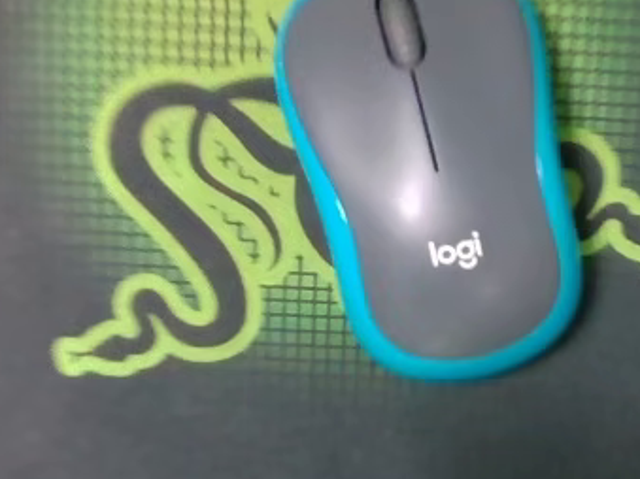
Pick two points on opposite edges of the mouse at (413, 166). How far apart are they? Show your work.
Real size ≈ 5.4 cm
Edges: (307, 184), (557, 142)
Size in pixels = √((557 - 307)² + (184 - 142)²) = 254 px
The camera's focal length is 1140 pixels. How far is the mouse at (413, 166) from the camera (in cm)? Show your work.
Depth = focal length × real size / size in pixels = 1140 × 5.4 / 254 = 24.2 cm
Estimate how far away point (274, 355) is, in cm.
27.8
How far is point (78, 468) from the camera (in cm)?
28.3
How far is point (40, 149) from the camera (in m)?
0.266
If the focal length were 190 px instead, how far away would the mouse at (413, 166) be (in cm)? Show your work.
Depth = focal length × real size / size in pixels = 190 × 5.4 / 254 = 4.0 cm
